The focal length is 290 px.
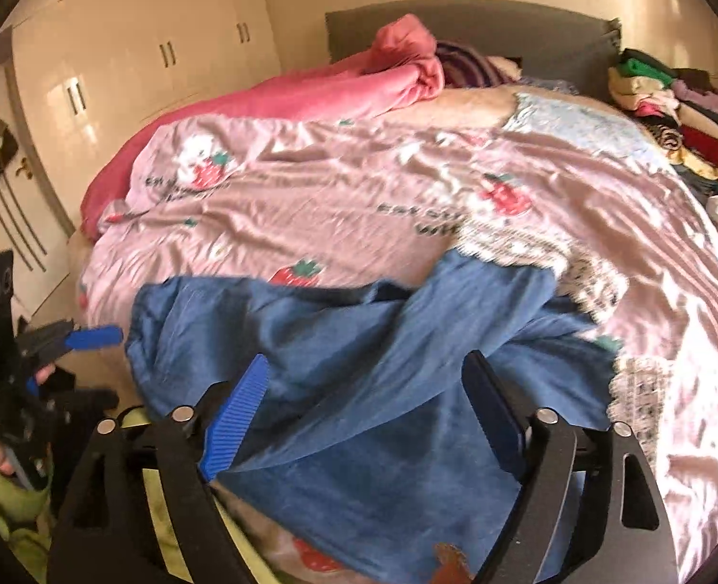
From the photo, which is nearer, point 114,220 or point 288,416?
point 288,416

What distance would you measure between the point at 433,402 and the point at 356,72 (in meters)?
1.364

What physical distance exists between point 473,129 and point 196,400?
0.699m

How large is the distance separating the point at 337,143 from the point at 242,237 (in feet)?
0.902

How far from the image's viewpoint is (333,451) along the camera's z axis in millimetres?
177

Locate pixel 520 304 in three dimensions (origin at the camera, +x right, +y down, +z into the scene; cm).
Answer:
(12.3, 1.1, 20.1)

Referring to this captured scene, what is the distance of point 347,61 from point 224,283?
1.716m

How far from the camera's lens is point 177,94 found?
1.561 m

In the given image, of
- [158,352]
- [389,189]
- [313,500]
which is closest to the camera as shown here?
[313,500]

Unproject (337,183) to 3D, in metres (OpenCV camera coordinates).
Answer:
(-0.032, -0.163, 0.421)

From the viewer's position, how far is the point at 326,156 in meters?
0.499

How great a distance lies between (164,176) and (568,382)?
0.737 m

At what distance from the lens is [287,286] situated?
0.896 feet

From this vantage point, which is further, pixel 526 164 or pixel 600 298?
pixel 526 164

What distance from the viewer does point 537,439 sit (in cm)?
6.3

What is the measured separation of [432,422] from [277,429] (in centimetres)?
10.9

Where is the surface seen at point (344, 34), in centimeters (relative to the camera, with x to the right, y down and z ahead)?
(-11.3, -191.3, 156.7)

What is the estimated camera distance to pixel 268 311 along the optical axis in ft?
0.761

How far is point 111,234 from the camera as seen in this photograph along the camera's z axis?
0.446m

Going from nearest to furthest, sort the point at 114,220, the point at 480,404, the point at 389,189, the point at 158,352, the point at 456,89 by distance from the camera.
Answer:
the point at 480,404 → the point at 158,352 → the point at 389,189 → the point at 114,220 → the point at 456,89

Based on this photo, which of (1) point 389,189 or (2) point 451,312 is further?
(1) point 389,189

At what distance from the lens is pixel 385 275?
0.929 ft

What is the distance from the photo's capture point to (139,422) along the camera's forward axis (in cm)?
19.7
